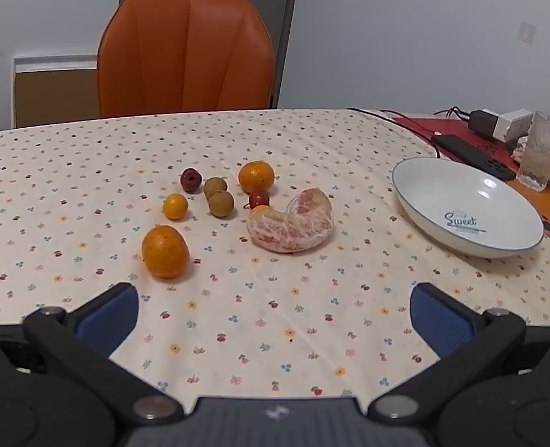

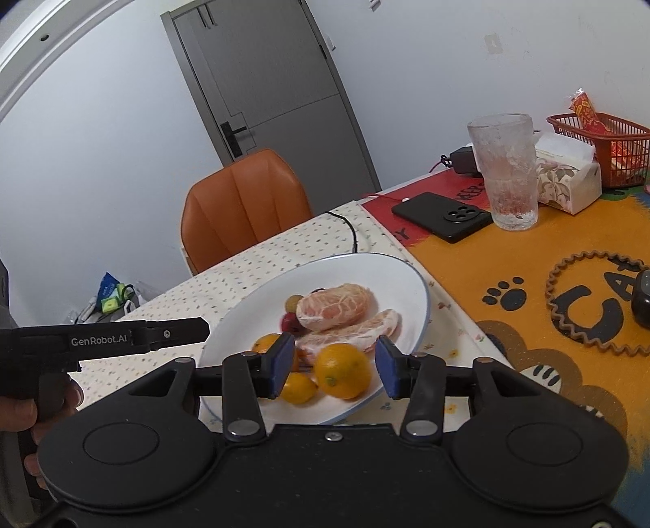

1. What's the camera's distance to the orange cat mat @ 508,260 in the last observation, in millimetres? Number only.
274
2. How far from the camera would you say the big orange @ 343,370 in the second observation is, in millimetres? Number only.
189
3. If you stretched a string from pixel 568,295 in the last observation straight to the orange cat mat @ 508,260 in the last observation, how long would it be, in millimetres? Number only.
82
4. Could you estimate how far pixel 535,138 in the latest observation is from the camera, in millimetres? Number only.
341
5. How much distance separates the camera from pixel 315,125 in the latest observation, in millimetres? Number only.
1787
